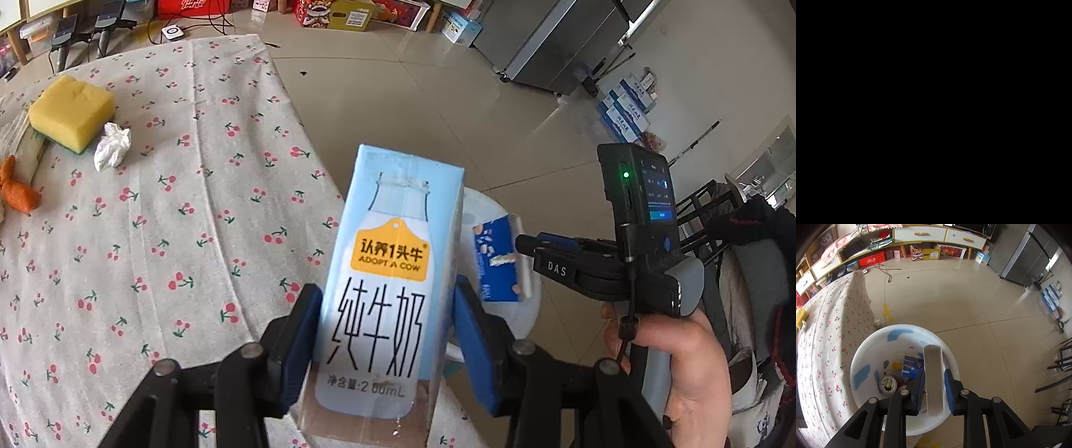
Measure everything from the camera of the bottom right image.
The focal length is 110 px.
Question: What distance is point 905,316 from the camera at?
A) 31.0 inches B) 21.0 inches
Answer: B

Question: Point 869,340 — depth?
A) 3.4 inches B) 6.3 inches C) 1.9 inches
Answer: B

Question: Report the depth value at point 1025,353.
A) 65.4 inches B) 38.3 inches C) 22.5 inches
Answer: C

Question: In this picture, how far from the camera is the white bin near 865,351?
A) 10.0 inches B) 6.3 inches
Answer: B

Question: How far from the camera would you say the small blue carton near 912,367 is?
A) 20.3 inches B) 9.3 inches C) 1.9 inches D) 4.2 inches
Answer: B

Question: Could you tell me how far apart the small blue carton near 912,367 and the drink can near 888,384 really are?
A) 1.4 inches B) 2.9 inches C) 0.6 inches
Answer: B

